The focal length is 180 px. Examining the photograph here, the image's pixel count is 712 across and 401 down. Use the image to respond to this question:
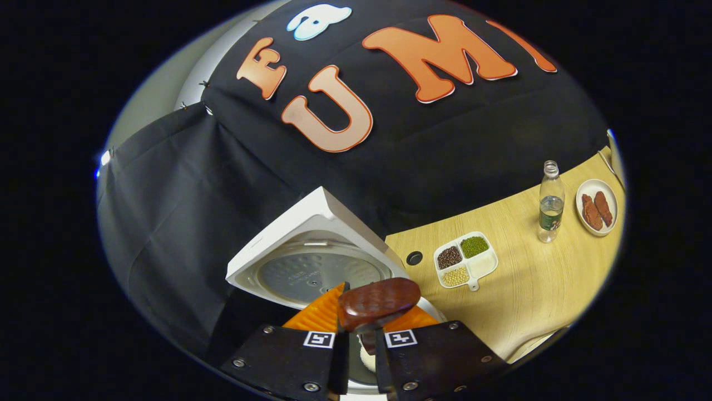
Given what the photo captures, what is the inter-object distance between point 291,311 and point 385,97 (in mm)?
976

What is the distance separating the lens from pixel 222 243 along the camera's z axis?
1.764 ft

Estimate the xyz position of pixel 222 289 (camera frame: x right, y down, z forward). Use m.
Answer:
(-0.487, 0.348, 0.430)

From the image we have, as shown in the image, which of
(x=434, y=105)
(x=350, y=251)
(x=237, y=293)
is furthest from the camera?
(x=237, y=293)

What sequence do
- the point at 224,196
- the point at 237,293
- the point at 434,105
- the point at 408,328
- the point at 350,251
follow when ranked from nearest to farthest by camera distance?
the point at 408,328
the point at 350,251
the point at 434,105
the point at 237,293
the point at 224,196

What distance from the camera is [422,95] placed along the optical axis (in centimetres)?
39.5

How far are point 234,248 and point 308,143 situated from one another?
1.865 ft

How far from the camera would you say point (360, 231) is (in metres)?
0.172

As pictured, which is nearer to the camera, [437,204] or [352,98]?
[352,98]

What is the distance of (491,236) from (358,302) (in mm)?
525

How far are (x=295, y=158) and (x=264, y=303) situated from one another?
28.26 inches

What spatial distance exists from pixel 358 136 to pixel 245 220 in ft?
2.018

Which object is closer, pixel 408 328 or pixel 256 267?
pixel 408 328

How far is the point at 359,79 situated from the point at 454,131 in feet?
1.119

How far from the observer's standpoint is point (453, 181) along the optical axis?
57.0cm

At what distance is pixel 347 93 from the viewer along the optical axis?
0.460m

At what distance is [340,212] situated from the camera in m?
0.164

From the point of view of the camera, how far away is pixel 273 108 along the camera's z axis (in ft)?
1.883

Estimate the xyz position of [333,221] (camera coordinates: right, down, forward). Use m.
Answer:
(-0.020, 0.017, 0.151)

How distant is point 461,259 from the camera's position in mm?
420

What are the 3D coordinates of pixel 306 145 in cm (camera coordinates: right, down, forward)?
(-20.9, -27.7, 67.2)

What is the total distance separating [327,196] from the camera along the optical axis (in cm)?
16.5

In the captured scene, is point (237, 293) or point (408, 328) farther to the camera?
point (237, 293)
